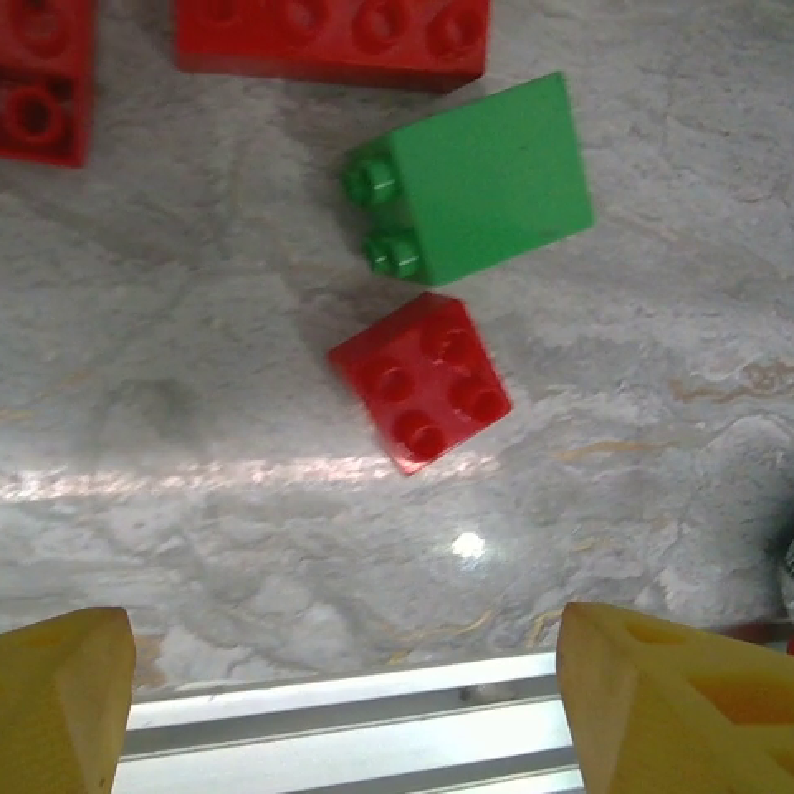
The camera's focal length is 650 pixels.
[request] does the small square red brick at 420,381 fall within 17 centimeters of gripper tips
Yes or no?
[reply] Yes.
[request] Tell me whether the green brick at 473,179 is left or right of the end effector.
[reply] Right.
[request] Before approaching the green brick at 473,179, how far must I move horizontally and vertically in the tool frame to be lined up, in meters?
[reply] Right: 0.03 meters; up: 0.06 meters.
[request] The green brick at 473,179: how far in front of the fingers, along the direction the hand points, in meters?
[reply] Approximately 0.07 meters.
